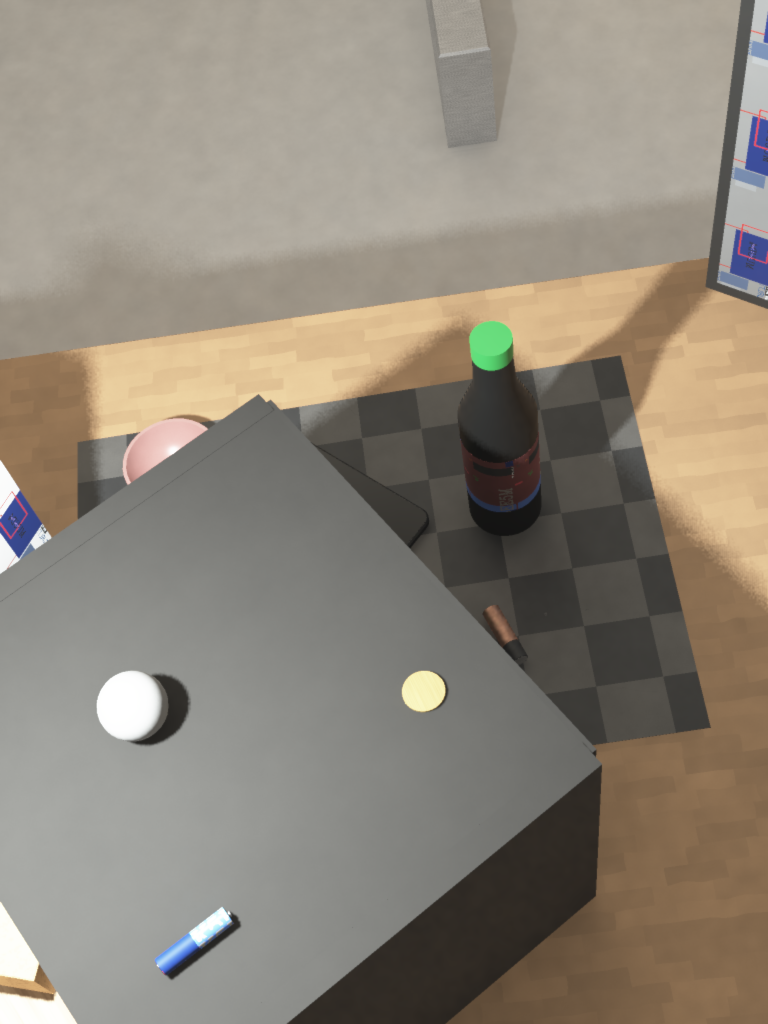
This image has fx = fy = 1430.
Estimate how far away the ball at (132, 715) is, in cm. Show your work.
Actual size ≈ 3.9 cm
Edge pixels: (132, 671), (132, 741)
Apparent size = 741 − 671 = 70 px
Distance from the camera = focal length × actual size / apparent size = 1430 × 3.9 / 70 = 79.7 cm
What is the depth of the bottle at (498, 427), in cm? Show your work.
Actual size ≈ 5.8 cm
Edge pixels: (459, 430), (537, 426)
Apparent size = √((537 − 459)² + (430 − 426)²) = 78 px
Distance from the camera = focal length × actual size / apparent size = 1430 × 5.8 / 78 = 106.3 cm
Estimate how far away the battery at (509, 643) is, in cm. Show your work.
Actual size ≈ 5.2 cm
Edge pixels: (488, 607), (521, 663)
Apparent size = √((521 − 488)² + (663 − 607)²) = 65 px
Distance from the camera = focal length × actual size / apparent size = 1430 × 5.2 / 65 = 114.4 cm
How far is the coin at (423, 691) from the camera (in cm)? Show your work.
Actual size ≈ 2.4 cm
Edge pixels: (402, 691), (445, 691)
Apparent size = 445 − 402 = 43 px
Distance from the camera = focal length × actual size / apparent size = 1430 × 2.4 / 43 = 79.8 cm
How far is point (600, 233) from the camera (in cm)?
243.3
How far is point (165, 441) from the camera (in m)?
1.244
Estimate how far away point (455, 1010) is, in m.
0.982
